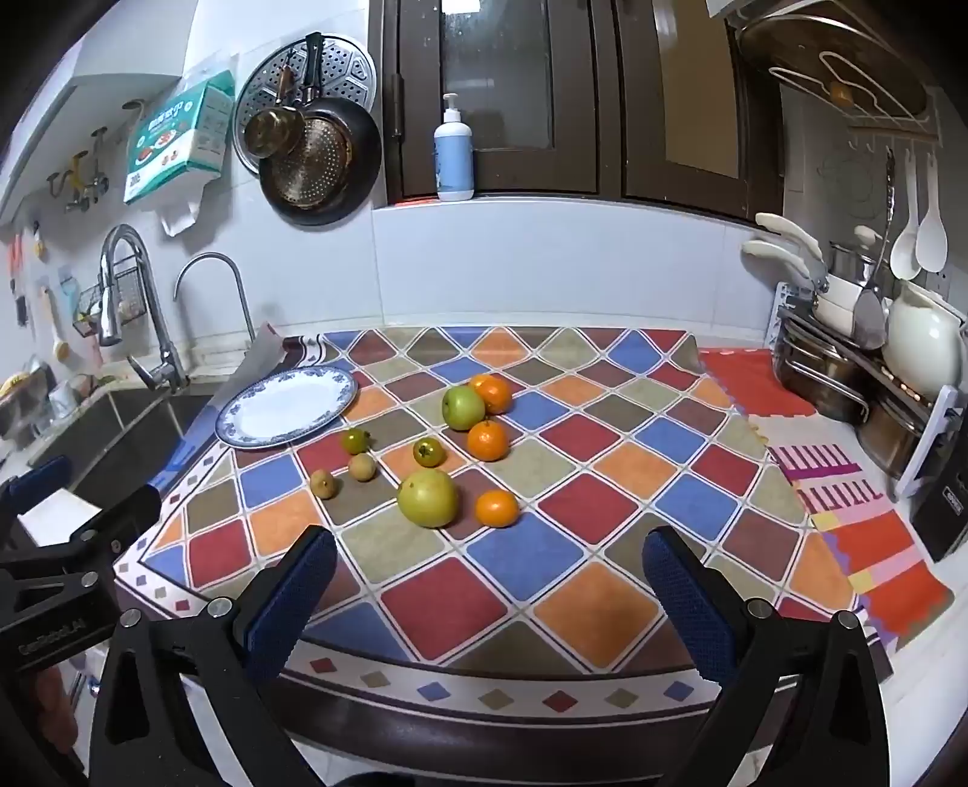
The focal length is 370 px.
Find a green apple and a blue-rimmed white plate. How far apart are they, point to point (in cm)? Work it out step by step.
Green apple: at (461, 408), depth ≈ 40.1 cm
Blue-rimmed white plate: at (294, 402), depth ≈ 48.6 cm
Offset across the image ≈ 25.2 cm
Depth offset = 48.6 - 40.1 = 8.5 cm
Total distance = sqrt(offset across the image^2 + depth offset^2) = sqrt(25.2^2 + 8.5^2) = 26.6 cm
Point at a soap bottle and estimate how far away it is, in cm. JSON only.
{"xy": [452, 137], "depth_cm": 44.9}
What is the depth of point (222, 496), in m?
0.327
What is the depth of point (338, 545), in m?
0.284
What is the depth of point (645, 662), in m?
0.190
